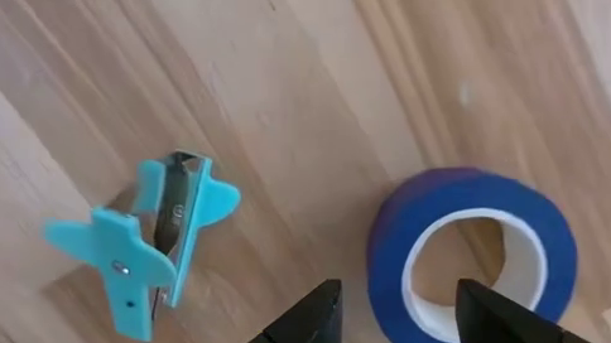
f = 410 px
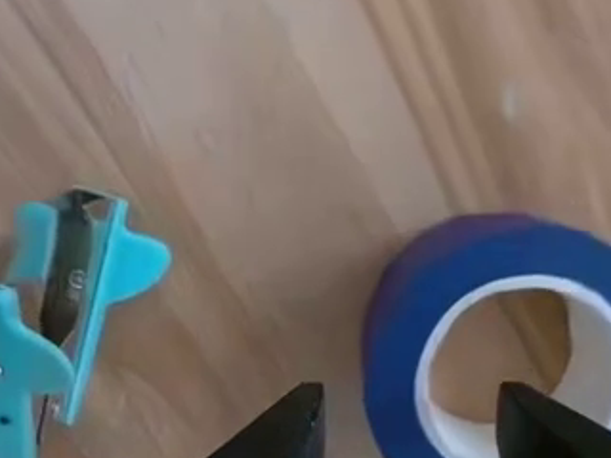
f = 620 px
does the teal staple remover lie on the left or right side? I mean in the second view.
left
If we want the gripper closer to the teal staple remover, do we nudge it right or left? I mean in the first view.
left
